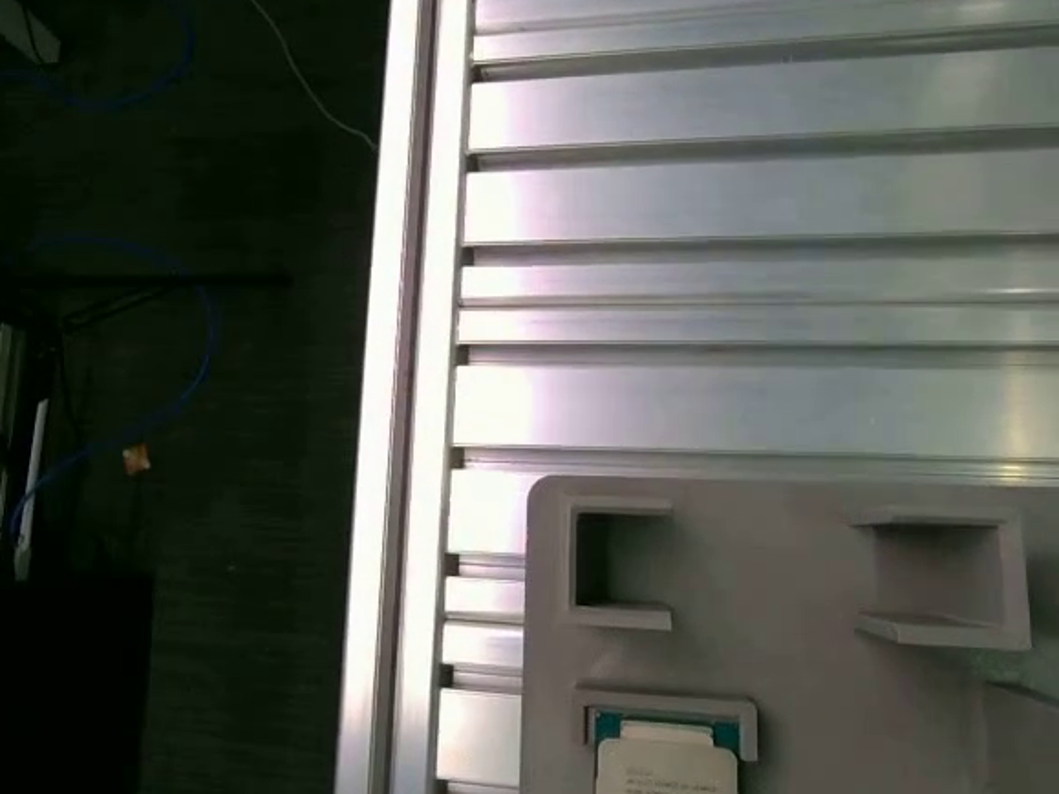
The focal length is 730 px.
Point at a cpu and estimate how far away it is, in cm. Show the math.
Position in the image: (670, 791)
Opposite edges: (595, 783), (738, 783)
Apparent size = 738 - 595 = 143 px
Physical size ≈ 4.7 cm
Distance from the camera = focal length * physical size / apparent size = 730 * 4.7 / 143 = 24.0 cm
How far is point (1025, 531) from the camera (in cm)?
23.5
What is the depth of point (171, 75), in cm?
116.7
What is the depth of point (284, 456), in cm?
107.7
